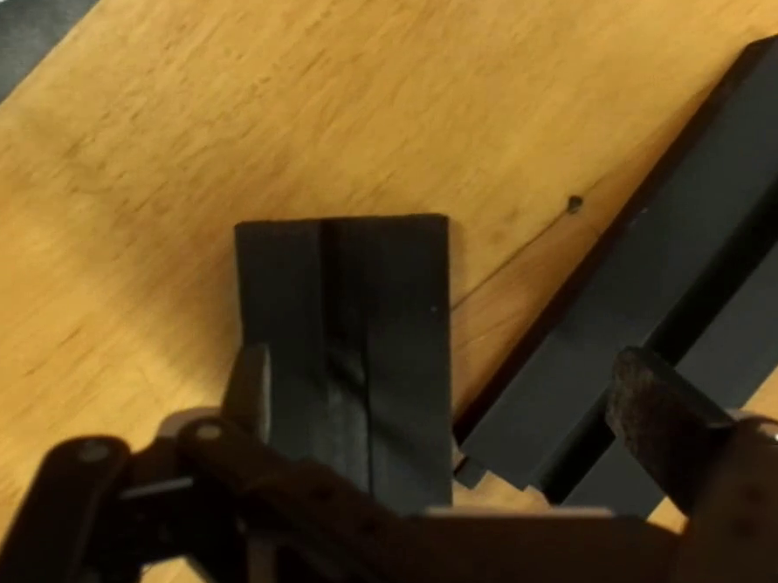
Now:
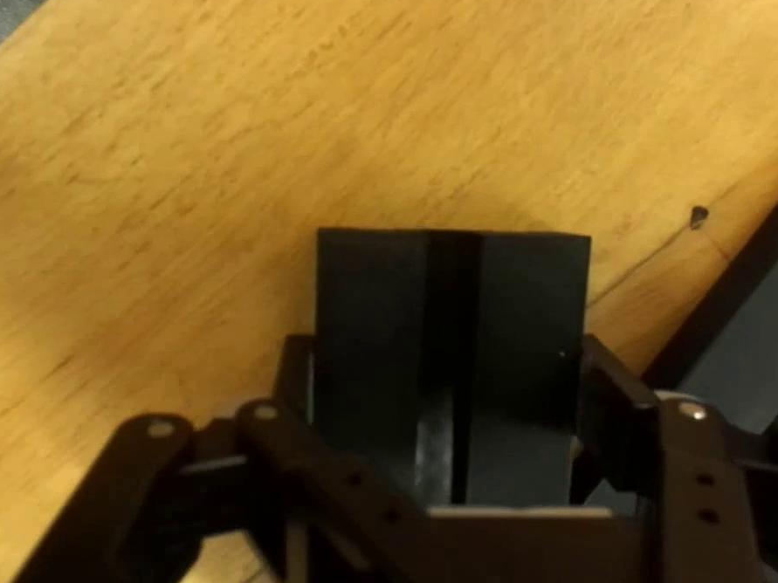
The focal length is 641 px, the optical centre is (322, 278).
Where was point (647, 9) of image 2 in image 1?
[521, 38]
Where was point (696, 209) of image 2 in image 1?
[572, 198]
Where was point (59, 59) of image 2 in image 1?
[60, 99]
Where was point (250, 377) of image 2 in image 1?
[218, 342]
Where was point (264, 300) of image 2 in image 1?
[226, 280]
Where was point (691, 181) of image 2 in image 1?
[566, 176]
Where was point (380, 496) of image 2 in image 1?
on the gripper
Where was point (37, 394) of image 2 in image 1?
[55, 357]
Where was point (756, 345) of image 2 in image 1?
[618, 306]
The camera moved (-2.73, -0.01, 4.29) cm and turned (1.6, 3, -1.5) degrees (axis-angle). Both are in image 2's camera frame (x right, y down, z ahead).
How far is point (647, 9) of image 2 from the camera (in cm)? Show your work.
Match in image 1: (521, 38)
Lens distortion: small
With the camera's turn undone = (521, 38) rotated by (-1.6, -3, 1.5) degrees = (489, 66)
Shift in x = 489 - 647 = -158 px
Pixels from centre = 489 - 322 = 167 px
Depth = (focal length · move right - pixels from centre · move ahead) / shift = (641 · (-2.73) - 167 · 4.29) / (-158) = (-1749.93 - 716.43) / (-158) = -2466.36 / (-158) = 15.6 cm
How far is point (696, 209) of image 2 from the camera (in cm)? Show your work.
Match in image 1: (572, 198)
Lens distortion: small
With the camera's turn undone = (572, 198) rotated by (-1.6, -3, 1.5) degrees = (535, 223)
Shift in x = 535 - 696 = -161 px
Pixels from centre = 535 - 322 = 213 px
Depth = (focal length · move right - pixels from centre · move ahead) / shift = (641 · (-2.73) - 213 · 4.29) / (-161) = (-1749.93 - 913.77) / (-161) = -2663.7 / (-161) = 16.5 cm
